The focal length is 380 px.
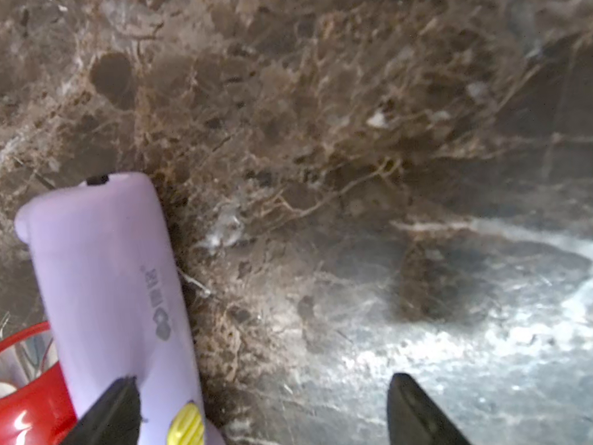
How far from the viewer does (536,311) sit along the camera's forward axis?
10.5cm

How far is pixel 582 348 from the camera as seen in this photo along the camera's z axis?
10.6 centimetres

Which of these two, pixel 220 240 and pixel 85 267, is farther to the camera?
pixel 220 240

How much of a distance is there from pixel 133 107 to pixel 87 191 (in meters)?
0.031

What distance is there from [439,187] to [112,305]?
8.9cm

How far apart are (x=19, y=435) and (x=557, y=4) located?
176mm

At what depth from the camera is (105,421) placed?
0.259 ft

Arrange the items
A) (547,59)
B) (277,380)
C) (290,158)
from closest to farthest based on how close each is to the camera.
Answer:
(547,59), (290,158), (277,380)

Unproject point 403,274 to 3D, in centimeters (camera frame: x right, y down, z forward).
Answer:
(2.9, 1.3, 11.0)

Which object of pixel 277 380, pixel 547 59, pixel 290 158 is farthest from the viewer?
pixel 277 380

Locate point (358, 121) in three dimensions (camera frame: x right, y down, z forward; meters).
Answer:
(0.016, -0.025, 0.098)

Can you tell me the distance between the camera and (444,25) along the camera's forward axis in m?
0.086

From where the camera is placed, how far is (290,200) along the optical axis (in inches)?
4.35

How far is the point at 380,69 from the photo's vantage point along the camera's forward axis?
3.63 inches

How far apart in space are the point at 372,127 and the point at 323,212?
0.026 metres

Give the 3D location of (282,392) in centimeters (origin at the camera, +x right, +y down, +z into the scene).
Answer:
(-0.5, 5.3, 13.7)

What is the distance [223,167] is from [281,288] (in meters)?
0.039

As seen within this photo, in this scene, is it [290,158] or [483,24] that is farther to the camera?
[290,158]

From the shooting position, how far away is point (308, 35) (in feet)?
0.305

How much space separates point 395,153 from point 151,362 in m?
0.085

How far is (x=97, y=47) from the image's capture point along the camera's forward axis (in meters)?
0.108

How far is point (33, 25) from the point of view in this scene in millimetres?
110
